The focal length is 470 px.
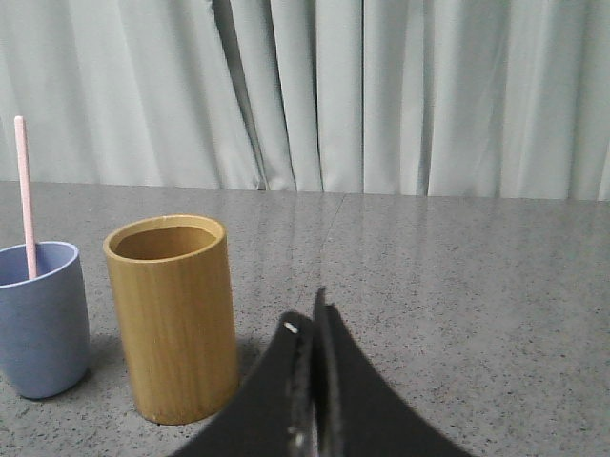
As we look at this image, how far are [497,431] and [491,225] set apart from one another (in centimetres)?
38.9

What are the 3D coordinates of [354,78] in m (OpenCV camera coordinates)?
(0.083, -0.221, 0.748)

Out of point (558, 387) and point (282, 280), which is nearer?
point (558, 387)

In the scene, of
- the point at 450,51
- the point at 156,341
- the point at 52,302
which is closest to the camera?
the point at 156,341

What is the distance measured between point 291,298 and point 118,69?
0.59 m

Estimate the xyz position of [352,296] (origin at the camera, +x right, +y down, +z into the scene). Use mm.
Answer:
(53, 83, 493)

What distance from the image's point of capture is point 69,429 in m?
0.34

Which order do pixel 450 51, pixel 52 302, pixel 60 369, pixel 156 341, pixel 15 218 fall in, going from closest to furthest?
pixel 156 341 → pixel 52 302 → pixel 60 369 → pixel 450 51 → pixel 15 218

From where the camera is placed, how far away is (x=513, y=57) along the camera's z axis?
27.80 inches

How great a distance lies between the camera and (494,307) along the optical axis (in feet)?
1.52

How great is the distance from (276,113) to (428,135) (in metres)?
0.26

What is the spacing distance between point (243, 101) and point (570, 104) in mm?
506

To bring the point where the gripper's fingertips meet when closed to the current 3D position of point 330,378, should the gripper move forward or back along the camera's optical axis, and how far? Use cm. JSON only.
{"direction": "back", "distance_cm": 3.4}

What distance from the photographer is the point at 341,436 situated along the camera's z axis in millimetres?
65

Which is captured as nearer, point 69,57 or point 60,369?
point 60,369

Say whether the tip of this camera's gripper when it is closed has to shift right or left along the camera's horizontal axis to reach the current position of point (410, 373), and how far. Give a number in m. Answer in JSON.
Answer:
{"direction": "right", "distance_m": 0.084}

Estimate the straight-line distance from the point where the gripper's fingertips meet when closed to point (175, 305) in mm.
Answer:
206

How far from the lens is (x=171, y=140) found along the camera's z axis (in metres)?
0.86

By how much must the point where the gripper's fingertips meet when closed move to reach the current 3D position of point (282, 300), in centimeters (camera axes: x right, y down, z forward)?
(-2.3, 5.5, 37.4)

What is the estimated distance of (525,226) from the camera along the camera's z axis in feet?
2.15

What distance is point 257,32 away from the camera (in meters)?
0.75

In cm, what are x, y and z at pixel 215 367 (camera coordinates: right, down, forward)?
(-6.1, 10.7, 33.5)

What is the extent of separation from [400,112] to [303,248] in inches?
12.22

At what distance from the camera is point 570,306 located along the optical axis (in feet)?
1.52

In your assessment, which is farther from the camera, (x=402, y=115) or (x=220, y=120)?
(x=220, y=120)

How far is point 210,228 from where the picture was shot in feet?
1.16

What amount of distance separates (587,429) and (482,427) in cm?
6.9
